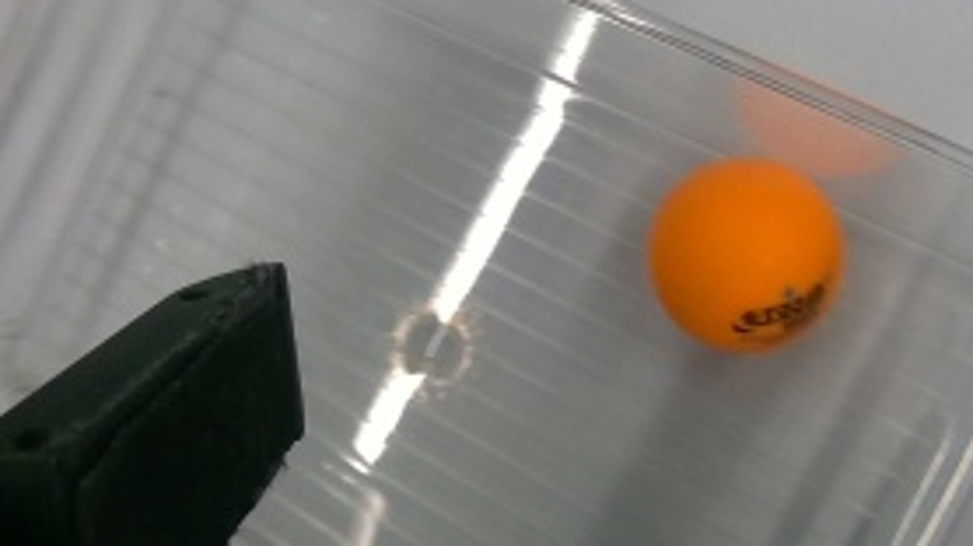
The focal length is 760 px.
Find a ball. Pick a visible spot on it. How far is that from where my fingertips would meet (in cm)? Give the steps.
Where the fingertips would meet: at (666, 291), depth: about 11.4 cm
Ball: at (743, 250), depth: about 14.4 cm
Ahead = object depth - fingertip depth = 14.4 - 11.4 = 3.0 cm
Right of the fingertips: about 1.7 cm
Down from the fingertips: about -0.6 cm
Straight-line distance = sqrt(ahead^2 + right^2 + down^2) = sqrt(3.0^2 + 1.7^2 + (-0.6)^2) = 3.5 cm
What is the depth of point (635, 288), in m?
0.192
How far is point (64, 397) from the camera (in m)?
0.060
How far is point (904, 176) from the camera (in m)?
0.181
